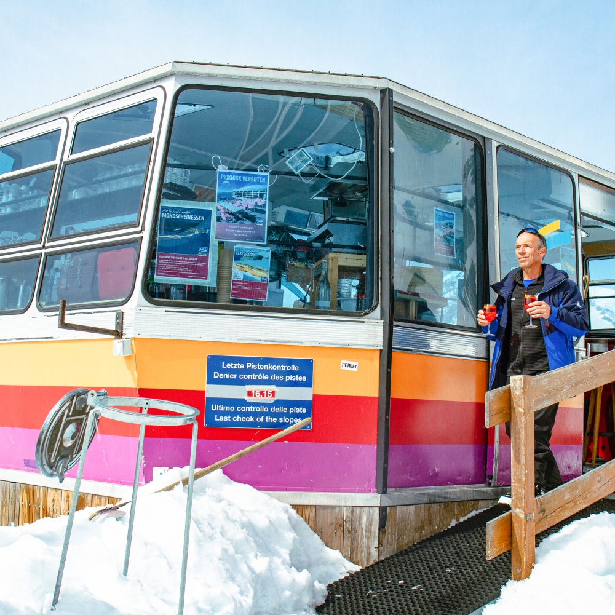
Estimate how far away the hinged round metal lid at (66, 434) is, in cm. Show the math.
Edge pixels: (82, 387), (59, 481)
Real size ≈ 36.2 cm
Size in the image = √((82 − 59)² + (481 − 387)²) = 97 px
Focal length ≈ 700 px
Distance from the camera = focal length × real size ÷ size in the image = 700 × 36.2 ÷ 97 = 261.2 cm
